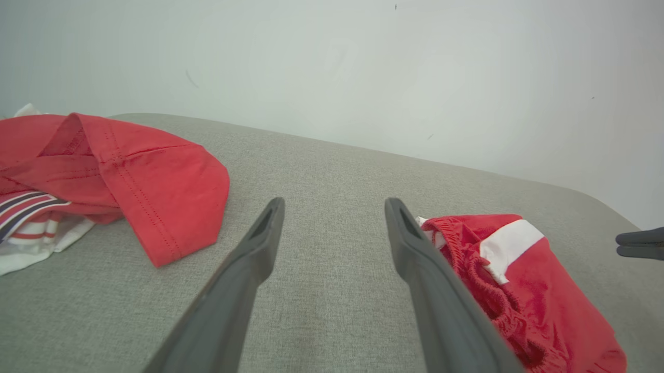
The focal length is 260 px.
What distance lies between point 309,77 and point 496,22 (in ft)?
1.315

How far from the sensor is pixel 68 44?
490mm

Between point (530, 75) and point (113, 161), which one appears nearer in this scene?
point (113, 161)

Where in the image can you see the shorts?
[534,290]

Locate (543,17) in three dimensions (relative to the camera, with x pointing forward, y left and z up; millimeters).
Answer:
(497, -447, 339)

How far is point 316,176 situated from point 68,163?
223 mm

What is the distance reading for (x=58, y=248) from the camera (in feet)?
0.589

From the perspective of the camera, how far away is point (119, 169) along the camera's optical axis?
188 mm

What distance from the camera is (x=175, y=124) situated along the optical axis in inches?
15.98

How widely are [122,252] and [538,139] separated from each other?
86.2cm

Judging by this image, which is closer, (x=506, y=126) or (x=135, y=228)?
(x=135, y=228)

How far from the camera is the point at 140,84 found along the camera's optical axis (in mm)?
540

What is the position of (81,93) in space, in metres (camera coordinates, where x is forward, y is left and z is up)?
(0.544, 0.550, 0.196)

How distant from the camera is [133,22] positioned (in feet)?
1.569

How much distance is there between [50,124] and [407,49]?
558 mm

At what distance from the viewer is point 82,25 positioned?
475 mm

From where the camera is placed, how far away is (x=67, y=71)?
518 mm

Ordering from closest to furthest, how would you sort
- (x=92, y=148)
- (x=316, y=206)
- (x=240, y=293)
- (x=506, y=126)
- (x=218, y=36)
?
1. (x=240, y=293)
2. (x=92, y=148)
3. (x=316, y=206)
4. (x=218, y=36)
5. (x=506, y=126)
